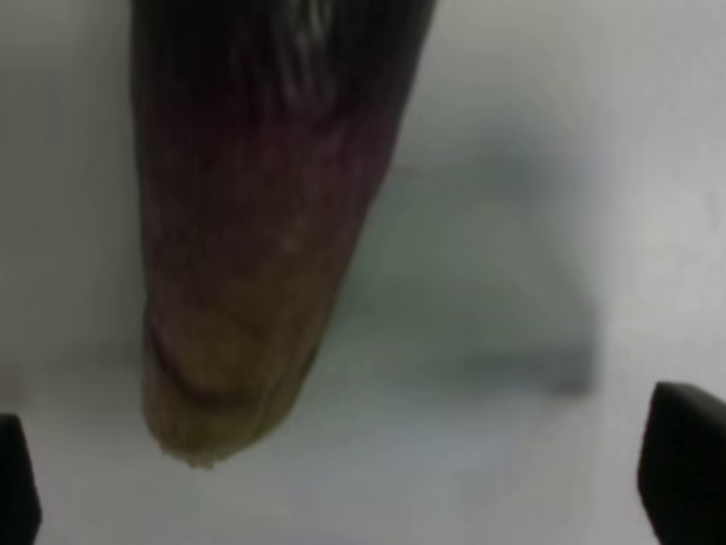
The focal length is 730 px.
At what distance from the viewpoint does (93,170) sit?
4.98 inches

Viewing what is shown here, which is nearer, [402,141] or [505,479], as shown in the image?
[402,141]

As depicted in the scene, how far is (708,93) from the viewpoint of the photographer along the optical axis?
0.126 metres

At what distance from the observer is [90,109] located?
0.124 m

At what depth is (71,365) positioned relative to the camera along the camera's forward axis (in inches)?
5.40

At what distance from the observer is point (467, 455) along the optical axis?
14.7 centimetres

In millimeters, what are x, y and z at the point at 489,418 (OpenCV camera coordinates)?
(25, 29, 144)

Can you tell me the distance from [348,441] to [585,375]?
1.91 inches

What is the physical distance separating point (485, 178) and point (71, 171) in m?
0.072

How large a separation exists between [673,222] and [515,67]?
0.041 m

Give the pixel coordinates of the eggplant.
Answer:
(258, 229)

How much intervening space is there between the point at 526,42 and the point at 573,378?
64 mm

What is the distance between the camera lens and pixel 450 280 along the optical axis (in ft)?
0.443

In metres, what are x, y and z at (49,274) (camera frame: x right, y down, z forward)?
(-0.056, 0.000, 0.132)

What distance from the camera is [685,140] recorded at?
12.9 centimetres

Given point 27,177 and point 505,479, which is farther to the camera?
point 505,479

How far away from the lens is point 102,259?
5.17 inches
